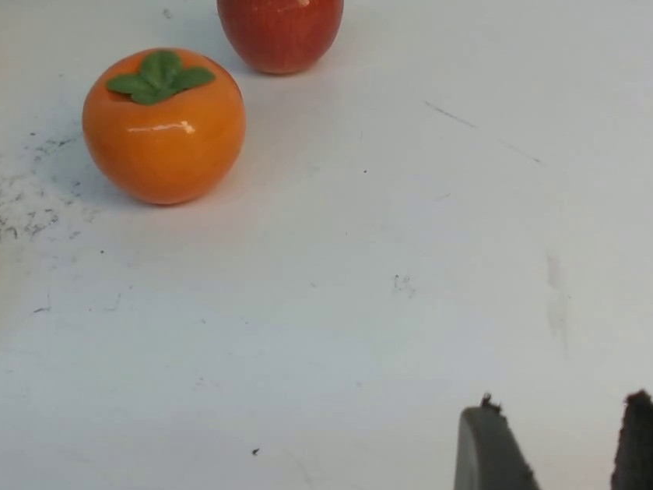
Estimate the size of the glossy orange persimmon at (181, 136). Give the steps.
Actual span ≈ 8.1 cm
Opposite edges: (103, 74), (227, 172)
Apparent span = √((227 - 103)² + (172 - 74)²) = 158 px
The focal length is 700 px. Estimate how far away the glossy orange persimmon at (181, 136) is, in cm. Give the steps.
Depth = focal length · actual span / apparent span = 700 · 8.1 / 158 = 35.9 cm
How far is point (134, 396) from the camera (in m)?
0.281
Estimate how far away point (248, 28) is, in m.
0.442
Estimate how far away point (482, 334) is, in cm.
29.5
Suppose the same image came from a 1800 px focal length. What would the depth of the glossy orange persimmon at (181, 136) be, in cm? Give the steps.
Depth = focal length · actual span / apparent span = 1800 · 8.1 / 158 = 92.3 cm
